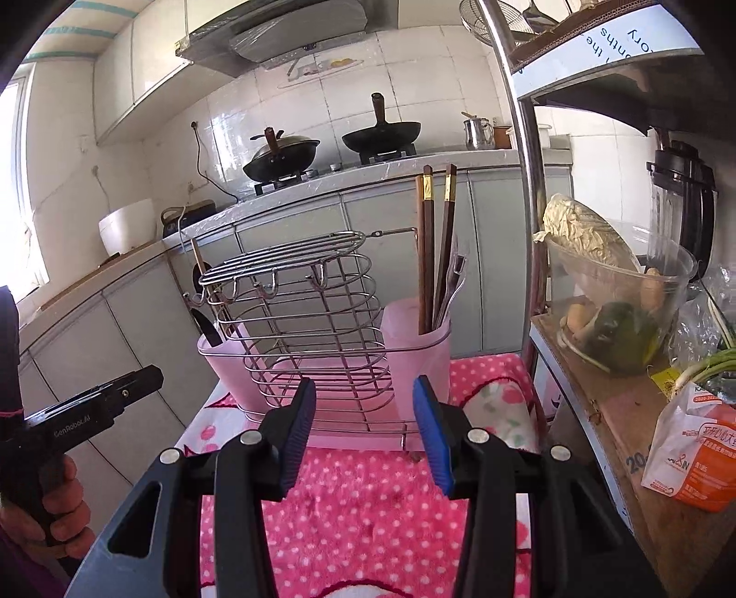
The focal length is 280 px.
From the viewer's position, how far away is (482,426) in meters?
0.297

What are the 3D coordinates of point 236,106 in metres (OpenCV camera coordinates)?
(-0.696, -1.099, 1.094)

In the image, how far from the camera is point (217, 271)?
8.94 inches

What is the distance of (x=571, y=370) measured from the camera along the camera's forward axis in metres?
0.290

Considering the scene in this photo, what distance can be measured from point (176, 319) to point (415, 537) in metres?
1.148

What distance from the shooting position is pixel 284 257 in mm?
210

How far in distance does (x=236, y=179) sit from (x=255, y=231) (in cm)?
70.2

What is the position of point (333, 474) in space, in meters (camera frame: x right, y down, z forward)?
(-0.039, 0.187, 0.288)

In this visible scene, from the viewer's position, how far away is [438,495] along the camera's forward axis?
9.31 inches

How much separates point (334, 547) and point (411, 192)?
2.736ft

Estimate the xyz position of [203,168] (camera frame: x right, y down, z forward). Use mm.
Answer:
(-929, -823, 1265)

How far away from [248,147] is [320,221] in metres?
0.837

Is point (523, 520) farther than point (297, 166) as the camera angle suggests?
No

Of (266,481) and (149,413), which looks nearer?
(266,481)

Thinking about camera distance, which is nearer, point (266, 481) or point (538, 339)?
point (266, 481)

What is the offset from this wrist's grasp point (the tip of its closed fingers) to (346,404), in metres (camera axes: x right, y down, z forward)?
(-0.026, 0.075, 0.203)

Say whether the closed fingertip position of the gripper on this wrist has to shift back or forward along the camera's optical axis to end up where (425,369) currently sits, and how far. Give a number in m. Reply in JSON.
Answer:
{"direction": "forward", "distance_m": 0.100}

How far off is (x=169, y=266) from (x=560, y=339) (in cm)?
127.9

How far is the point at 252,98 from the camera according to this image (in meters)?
1.075

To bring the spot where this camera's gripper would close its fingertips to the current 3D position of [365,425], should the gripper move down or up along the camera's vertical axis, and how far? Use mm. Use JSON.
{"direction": "down", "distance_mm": 90}

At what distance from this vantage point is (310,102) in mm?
1093

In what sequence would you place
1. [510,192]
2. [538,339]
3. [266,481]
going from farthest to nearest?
[510,192] > [538,339] > [266,481]

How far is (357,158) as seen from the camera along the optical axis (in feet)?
4.020

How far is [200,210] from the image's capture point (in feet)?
3.674

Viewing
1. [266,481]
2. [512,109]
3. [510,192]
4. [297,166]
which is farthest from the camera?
[297,166]

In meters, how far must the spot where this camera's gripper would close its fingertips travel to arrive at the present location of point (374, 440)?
0.187

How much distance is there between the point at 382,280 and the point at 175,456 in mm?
883
